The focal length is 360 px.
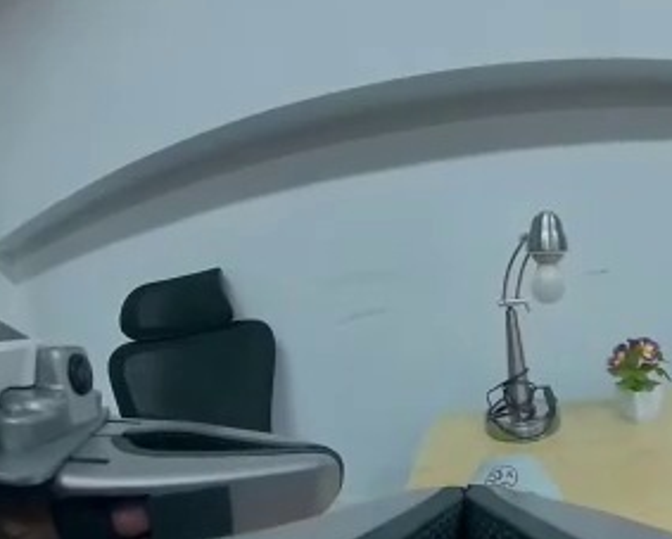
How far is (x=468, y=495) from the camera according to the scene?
0.09 metres

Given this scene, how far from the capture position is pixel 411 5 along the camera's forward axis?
2.510 ft

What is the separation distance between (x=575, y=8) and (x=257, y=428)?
1318mm

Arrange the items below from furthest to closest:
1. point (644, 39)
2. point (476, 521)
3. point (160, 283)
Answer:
point (160, 283)
point (644, 39)
point (476, 521)

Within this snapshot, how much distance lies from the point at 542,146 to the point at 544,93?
5.83 inches

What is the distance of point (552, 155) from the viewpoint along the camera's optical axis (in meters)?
0.78

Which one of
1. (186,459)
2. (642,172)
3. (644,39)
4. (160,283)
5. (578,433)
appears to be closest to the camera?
(186,459)

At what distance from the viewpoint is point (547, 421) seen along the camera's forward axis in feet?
1.70

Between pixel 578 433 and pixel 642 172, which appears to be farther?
pixel 642 172

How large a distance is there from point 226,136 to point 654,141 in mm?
1142

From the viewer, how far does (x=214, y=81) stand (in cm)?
94.3

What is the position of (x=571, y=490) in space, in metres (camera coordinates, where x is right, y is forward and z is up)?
(0.291, 0.345, -0.295)

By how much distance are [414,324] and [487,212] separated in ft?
1.14

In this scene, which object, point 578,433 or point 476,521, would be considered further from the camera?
point 578,433

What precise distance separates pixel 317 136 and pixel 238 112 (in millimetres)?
214

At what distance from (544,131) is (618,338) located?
58.5 cm

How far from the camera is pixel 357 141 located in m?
0.96

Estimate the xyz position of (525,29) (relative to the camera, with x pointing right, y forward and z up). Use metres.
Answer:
(0.386, 0.671, 0.570)

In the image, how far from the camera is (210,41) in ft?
3.14

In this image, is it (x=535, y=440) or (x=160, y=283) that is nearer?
(x=535, y=440)

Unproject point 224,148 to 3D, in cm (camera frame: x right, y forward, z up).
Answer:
(-32.7, 105.9, 34.3)

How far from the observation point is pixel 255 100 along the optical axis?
0.90m

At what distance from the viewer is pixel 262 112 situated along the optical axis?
890 mm
